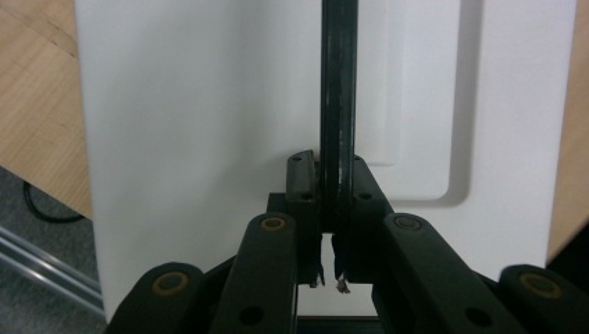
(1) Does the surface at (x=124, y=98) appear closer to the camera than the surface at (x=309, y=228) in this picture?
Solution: no
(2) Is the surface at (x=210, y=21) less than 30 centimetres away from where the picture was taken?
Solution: yes
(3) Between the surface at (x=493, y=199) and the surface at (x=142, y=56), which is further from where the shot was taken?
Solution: the surface at (x=493, y=199)
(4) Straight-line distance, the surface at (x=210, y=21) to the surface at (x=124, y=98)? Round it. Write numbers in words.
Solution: five centimetres
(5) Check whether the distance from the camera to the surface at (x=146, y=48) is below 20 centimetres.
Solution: yes
